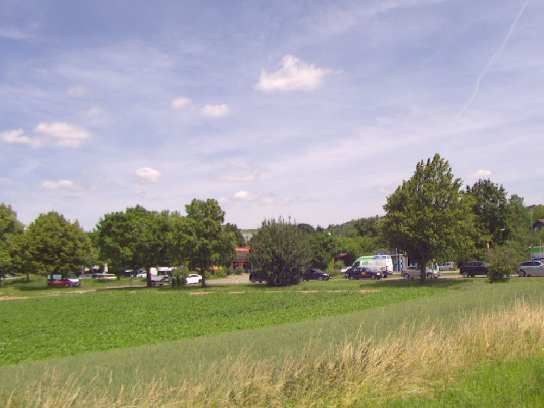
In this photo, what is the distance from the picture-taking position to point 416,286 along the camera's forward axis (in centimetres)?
4264

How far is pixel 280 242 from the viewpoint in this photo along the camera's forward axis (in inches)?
2096

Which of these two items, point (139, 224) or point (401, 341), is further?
point (139, 224)

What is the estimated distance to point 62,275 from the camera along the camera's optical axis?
233 ft

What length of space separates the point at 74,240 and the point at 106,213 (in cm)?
1048

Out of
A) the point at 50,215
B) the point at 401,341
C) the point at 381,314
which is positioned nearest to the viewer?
the point at 401,341

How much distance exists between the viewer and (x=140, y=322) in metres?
27.4

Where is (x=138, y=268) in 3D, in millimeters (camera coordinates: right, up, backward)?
(-15886, -7439, -65302)

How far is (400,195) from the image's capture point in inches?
1850

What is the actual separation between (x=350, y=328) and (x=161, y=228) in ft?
146

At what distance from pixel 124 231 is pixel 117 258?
6.65 meters

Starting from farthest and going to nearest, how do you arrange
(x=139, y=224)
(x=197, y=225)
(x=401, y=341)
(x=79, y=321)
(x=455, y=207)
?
1. (x=139, y=224)
2. (x=197, y=225)
3. (x=455, y=207)
4. (x=79, y=321)
5. (x=401, y=341)

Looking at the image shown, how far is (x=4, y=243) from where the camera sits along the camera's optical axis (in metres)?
76.7

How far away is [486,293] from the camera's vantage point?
31252 mm

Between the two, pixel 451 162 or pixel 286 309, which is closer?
pixel 286 309

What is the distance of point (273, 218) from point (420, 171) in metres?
15.7

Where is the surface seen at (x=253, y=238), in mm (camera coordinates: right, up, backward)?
(-1830, -3492, -55798)

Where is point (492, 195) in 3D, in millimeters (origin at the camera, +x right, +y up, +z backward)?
(27148, 969, -65219)

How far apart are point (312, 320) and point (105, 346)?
31.0 feet

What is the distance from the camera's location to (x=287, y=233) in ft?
177

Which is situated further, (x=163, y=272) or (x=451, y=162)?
(x=163, y=272)

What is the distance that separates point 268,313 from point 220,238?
30.4 meters

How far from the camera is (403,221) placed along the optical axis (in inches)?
1787
